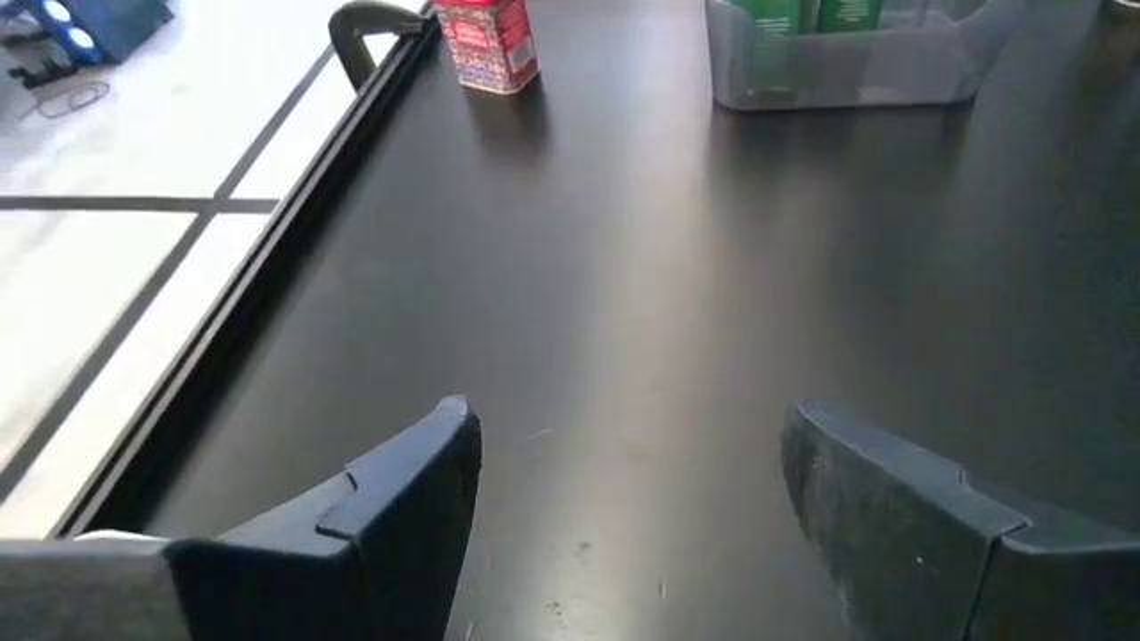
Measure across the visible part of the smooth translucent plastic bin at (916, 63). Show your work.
True size ≈ 18.0 cm
Edges: (711, 55), (996, 55)
Size in the image = 996 - 711 = 285 px
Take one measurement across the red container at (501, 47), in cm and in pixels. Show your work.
True size ≈ 6.9 cm
Edges: (451, 52), (529, 35)
Size in the image = √((529 - 451)² + (52 - 35)²) = 80 px
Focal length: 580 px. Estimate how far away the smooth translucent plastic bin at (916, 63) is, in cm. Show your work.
Depth = focal length × true size / size in the image = 580 × 18.0 / 285 = 36.6 cm
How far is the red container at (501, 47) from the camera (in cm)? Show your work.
Depth = focal length × true size / size in the image = 580 × 6.9 / 80 = 50.0 cm
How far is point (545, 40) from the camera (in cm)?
54.6
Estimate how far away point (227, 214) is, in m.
1.80
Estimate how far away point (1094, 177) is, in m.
0.34
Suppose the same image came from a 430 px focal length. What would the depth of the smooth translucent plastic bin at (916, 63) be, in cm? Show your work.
Depth = focal length × true size / size in the image = 430 × 18.0 / 285 = 27.2 cm
